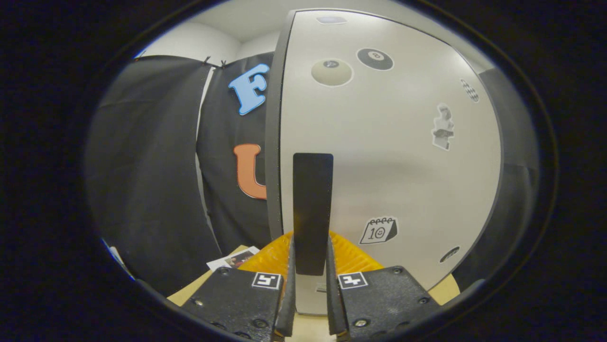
Question: how about the pale cabinet door at column 389, row 156, is it farther than 0.06 m from the camera
Answer in JSON.
Answer: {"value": true}

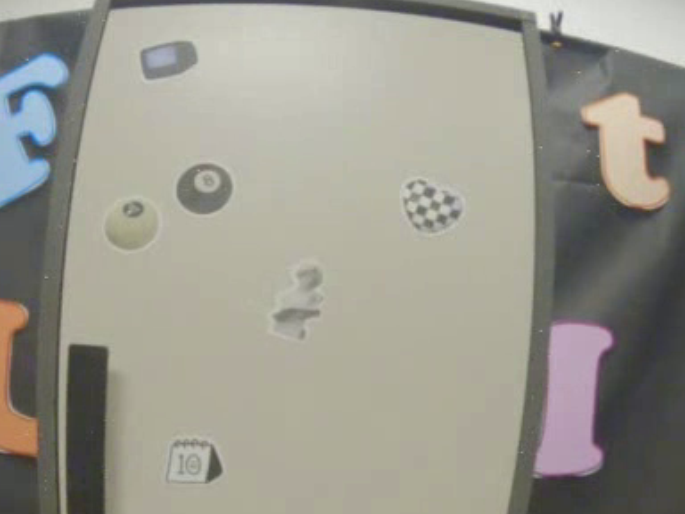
Question: how about pixel column 8, row 165, is it farther than 0.45 m from the camera
Answer in JSON.
Answer: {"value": true}

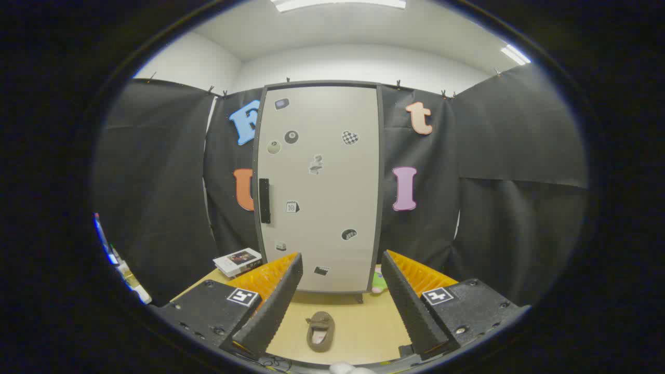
Question: how about pixel column 448, row 190, is it farther than 0.79 m from the camera
Answer in JSON.
Answer: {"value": true}

